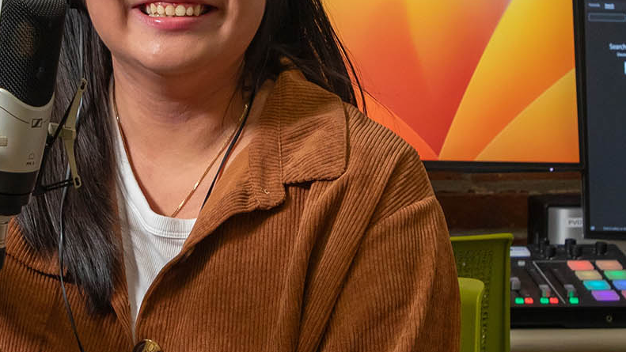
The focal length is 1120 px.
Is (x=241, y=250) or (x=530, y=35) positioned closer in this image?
(x=241, y=250)

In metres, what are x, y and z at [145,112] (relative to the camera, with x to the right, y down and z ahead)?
(-0.20, -0.07, 1.31)

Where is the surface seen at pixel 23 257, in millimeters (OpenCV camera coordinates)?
(-314, 89, 1189)

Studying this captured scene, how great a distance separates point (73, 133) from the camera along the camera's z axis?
106 centimetres

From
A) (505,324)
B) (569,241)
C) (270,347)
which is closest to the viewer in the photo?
(270,347)

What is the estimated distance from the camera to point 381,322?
3.75ft

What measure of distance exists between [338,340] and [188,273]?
0.17 meters

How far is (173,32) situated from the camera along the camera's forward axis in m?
1.22

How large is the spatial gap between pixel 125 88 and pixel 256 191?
235 mm

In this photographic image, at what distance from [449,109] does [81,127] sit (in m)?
0.86

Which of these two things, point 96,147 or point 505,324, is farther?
point 505,324

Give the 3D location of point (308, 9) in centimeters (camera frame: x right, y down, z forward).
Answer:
(-1, -21, 141)

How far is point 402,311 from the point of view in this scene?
1.14 m

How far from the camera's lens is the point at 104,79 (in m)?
1.35

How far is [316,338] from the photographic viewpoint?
1174mm

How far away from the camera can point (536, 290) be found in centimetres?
173

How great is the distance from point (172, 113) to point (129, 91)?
0.06 metres

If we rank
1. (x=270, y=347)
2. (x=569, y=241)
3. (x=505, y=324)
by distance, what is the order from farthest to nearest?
(x=569, y=241) → (x=505, y=324) → (x=270, y=347)

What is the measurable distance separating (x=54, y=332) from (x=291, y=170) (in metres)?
0.31

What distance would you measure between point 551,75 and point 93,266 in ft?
3.62

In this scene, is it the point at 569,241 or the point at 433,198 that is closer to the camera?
the point at 433,198

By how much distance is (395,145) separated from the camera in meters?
1.25

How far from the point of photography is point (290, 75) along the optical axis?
1337mm
